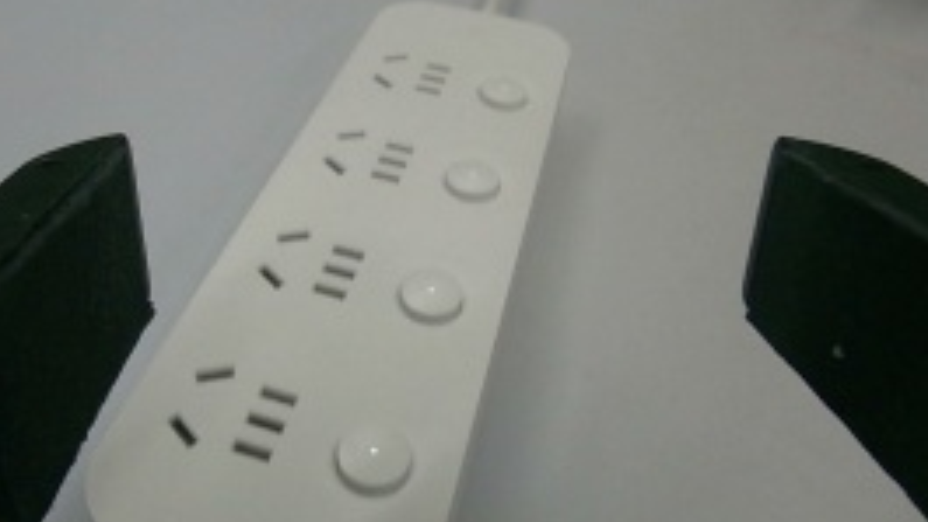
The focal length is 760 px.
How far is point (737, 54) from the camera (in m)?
0.314
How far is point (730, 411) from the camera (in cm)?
18.7
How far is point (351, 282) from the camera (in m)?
0.174
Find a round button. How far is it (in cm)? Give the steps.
Location: (372, 450)
Opposite edges: (337, 460), (411, 460)
Apparent span = 411 − 337 = 74 px
True span ≈ 1.4 cm
Distance from the camera = focal length × true span ÷ apparent span = 760 × 1.4 ÷ 74 = 14.4 cm
